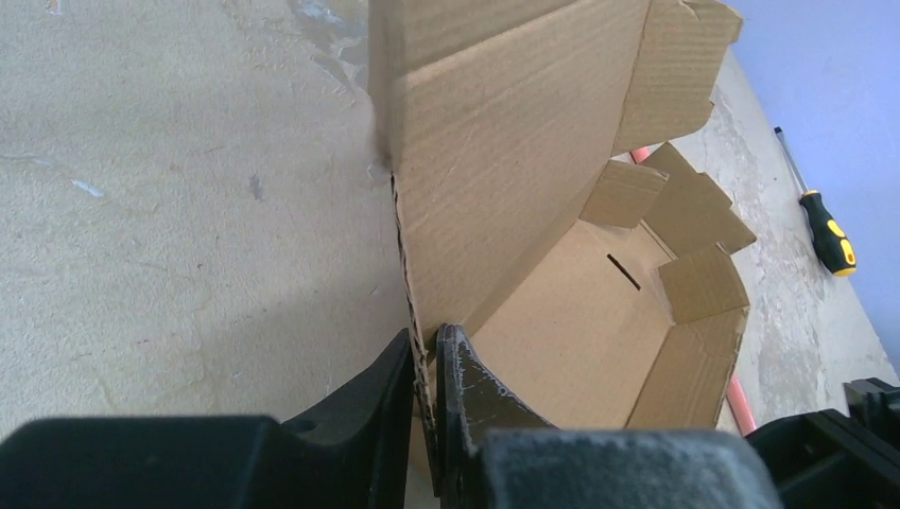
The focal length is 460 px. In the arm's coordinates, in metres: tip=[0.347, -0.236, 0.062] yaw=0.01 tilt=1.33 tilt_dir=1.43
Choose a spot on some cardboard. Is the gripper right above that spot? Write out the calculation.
Cardboard: pixel (633, 232)
Spot straight below the gripper: (432, 333)
Error right in the image: about 0.175 m
Error up in the image: about 0.107 m
Image right, in the arm's axes = (cos(yaw), sin(yaw)) = (cos(0.01), sin(0.01)) = (1.000, 0.010)
Image up, in the arm's axes = (-sin(yaw), cos(yaw)) = (-0.010, 1.000)
Move = error right * image right + error up * image up = 0.175 * (1.000, 0.010) + 0.107 * (-0.010, 1.000) = (0.174, 0.109) m
New position = tip + move = (0.347, -0.236) + (0.174, 0.109) = (0.521, -0.127) m
Distance to move = sqrt(0.174^2 + 0.109^2) = 0.205 m
Lined up (within 0.02 m)? 0.205 >= 0.02, so no
